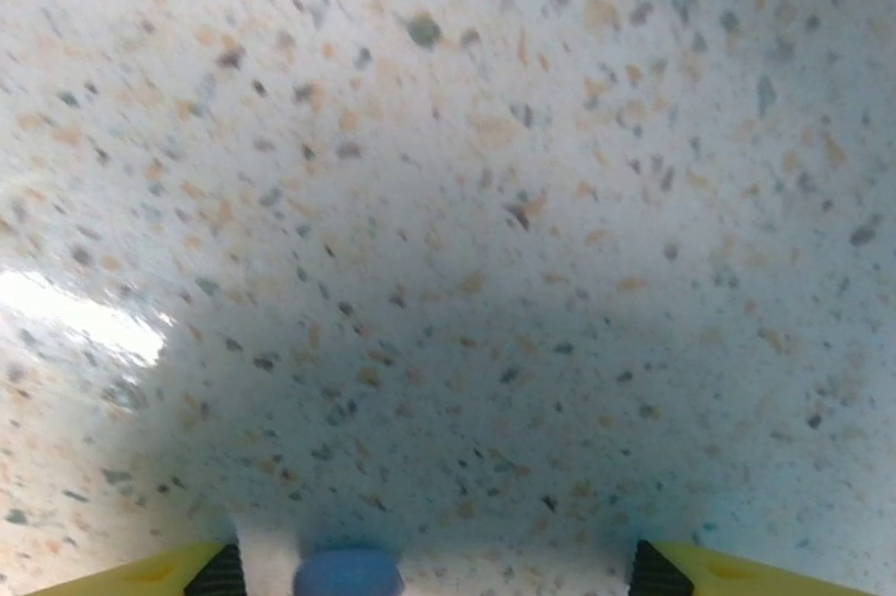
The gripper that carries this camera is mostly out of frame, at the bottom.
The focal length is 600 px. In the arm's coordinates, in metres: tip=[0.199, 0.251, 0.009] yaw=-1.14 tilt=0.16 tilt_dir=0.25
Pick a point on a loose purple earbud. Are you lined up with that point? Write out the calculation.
Loose purple earbud: pixel (344, 592)
Going straight down, the gripper lands at: (436, 570)
Gap right in the picture ≈ -0.014 m
Gap up in the picture ≈ 0.002 m
Picture right, in the arm's axes = (cos(yaw), sin(yaw)) = (cos(-1.14), sin(-1.14)) = (0.418, -0.909)
Picture up, in the arm's axes = (-sin(yaw), cos(yaw)) = (0.909, 0.418)
Move = gap right × picture right + gap up × picture up = -0.014 × (0.418, -0.909) + 0.002 × (0.909, 0.418) = (-0.004, 0.014) m
Target = tip + move = (0.199, 0.251) + (-0.004, 0.014) = (0.195, 0.265) m
Distance to move = √((-0.004)² + 0.014²) = 0.015 m
Lined up (within 0.02 m)? 0.015 < 0.02, so yes
